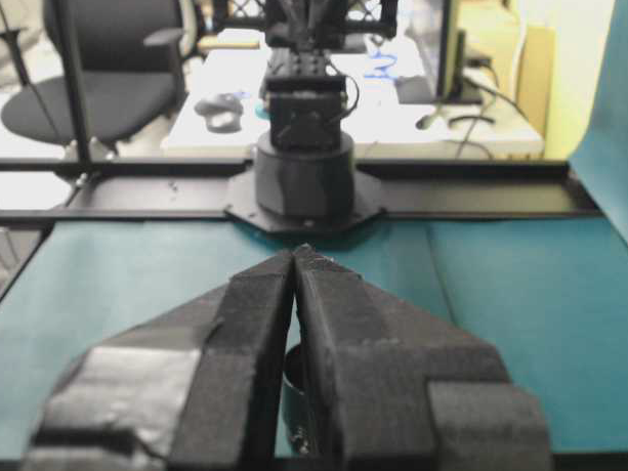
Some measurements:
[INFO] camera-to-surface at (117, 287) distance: 71.0 centimetres
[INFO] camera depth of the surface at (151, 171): 98.1 centimetres
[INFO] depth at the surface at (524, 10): 204.0 centimetres
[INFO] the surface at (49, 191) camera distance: 97.4 centimetres
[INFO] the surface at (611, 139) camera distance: 85.8 centimetres
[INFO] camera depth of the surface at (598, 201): 89.3 centimetres
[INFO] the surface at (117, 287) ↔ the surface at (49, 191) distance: 33.8 centimetres
